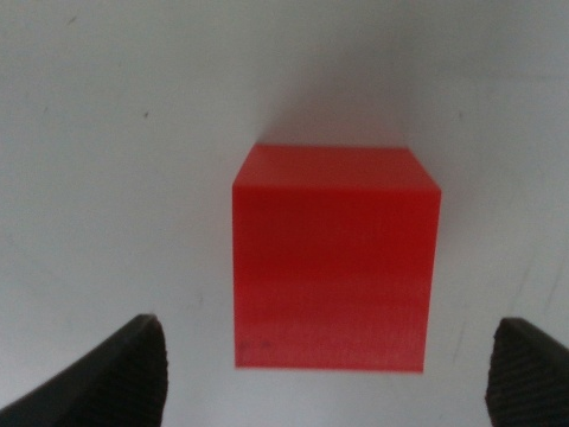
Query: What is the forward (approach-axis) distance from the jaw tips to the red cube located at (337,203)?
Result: 2.0 centimeters
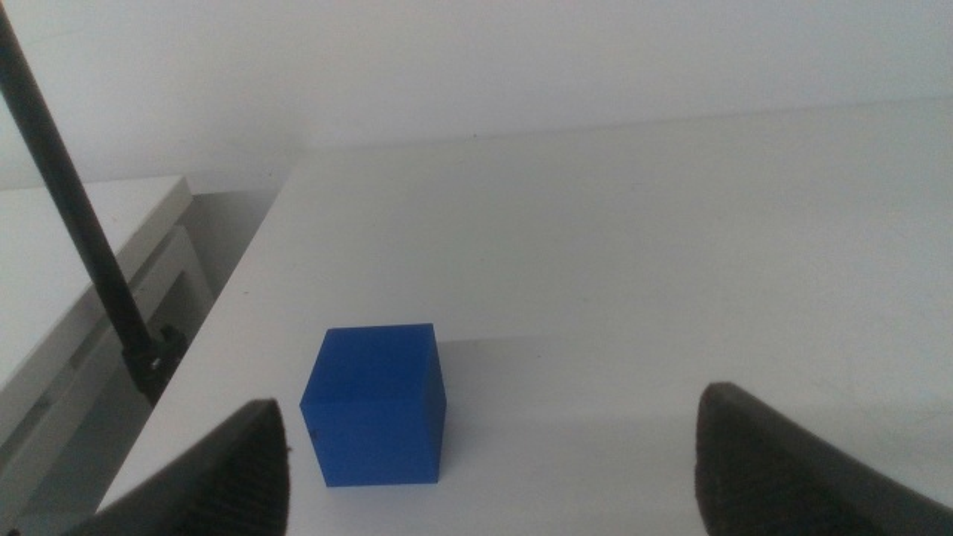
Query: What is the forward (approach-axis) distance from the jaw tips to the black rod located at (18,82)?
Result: 27.1 centimeters
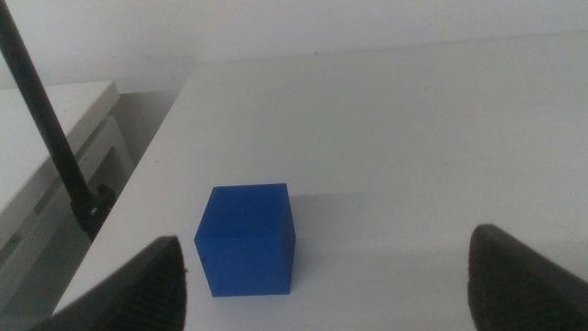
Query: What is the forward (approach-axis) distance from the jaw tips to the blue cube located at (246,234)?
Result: 11.8 centimeters
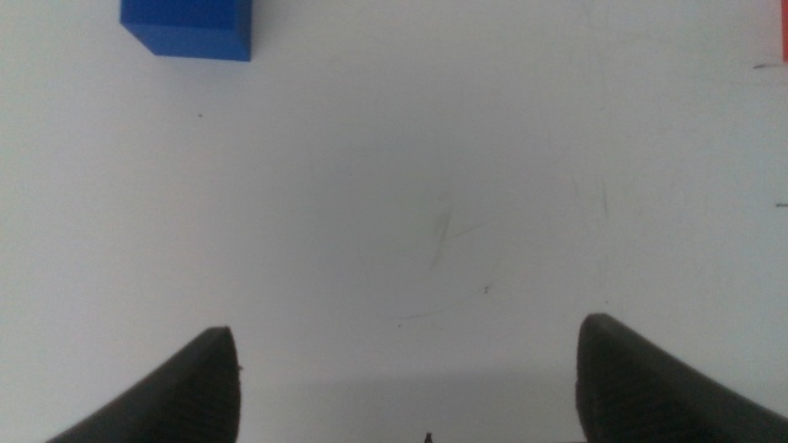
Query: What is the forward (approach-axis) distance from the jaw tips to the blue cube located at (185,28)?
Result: 16.1 centimeters
